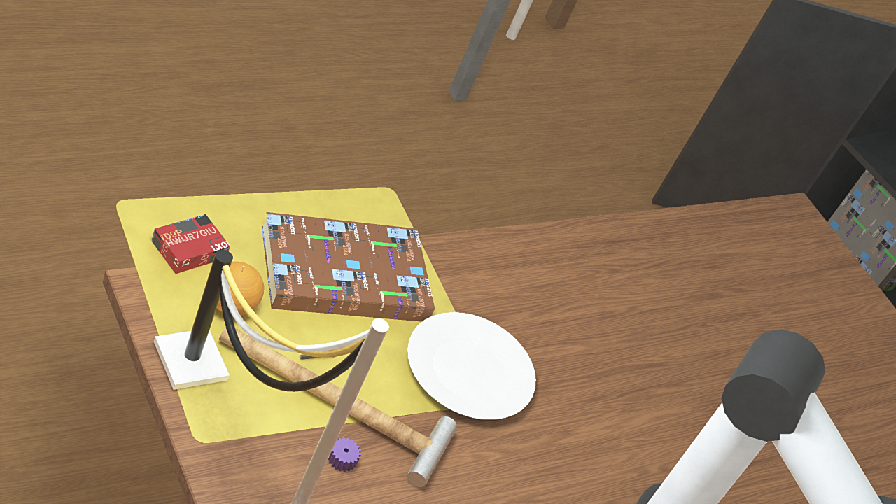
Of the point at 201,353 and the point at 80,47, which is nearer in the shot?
the point at 201,353

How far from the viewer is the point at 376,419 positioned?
5.873ft

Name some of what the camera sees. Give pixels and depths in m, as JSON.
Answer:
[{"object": "hammer", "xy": [360, 409], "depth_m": 1.792}, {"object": "plate", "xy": [471, 365], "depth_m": 1.939}]

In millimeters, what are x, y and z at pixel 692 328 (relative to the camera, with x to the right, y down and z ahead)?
(388, 122, 2163)

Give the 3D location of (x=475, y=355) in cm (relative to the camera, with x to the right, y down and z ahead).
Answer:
(4.0, 14.8, 195.6)

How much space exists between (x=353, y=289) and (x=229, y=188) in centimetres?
106.9

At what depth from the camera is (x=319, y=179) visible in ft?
9.979

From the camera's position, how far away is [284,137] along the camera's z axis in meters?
3.101

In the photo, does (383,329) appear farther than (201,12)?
No

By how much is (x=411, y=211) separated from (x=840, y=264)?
102.2cm

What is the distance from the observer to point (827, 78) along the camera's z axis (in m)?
3.128

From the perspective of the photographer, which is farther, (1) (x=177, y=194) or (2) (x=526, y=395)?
(1) (x=177, y=194)

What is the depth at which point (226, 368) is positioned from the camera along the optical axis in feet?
5.832

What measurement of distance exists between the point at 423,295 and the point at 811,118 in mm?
1578

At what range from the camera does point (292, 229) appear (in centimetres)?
197.1

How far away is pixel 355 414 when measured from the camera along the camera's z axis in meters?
1.794

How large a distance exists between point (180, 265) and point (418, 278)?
1.133 ft

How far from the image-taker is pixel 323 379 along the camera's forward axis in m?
1.442
